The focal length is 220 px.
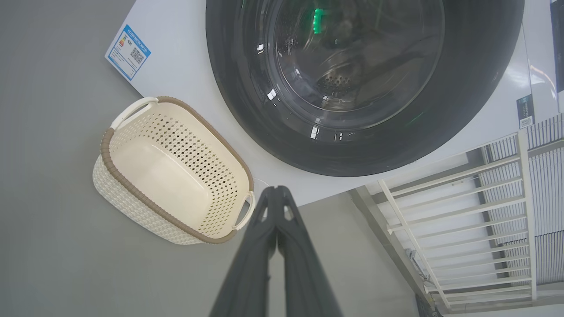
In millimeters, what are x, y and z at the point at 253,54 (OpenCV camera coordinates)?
(-51, -176, 378)

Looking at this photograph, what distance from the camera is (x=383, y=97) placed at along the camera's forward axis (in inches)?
15.78

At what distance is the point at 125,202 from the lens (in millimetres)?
327

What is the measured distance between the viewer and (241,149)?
1.707 ft

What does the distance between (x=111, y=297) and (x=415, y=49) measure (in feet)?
2.062

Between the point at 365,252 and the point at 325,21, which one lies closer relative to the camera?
the point at 325,21

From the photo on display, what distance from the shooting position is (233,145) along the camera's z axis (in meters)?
0.519

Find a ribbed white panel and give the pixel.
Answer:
(547, 176)

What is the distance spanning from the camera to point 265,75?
40.1 cm

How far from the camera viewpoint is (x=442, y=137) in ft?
1.189

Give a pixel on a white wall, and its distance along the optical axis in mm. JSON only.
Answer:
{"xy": [445, 191], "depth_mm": 1328}

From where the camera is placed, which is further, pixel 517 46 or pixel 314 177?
pixel 314 177

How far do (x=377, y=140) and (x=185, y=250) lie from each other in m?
0.450

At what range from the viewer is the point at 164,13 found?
376 millimetres

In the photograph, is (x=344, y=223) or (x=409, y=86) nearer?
(x=409, y=86)

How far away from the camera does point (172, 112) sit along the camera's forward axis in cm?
44.6

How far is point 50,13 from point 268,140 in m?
0.526

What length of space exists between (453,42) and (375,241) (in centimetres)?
147.7

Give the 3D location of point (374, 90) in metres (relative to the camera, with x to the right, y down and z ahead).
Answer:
(0.174, -0.122, 0.406)
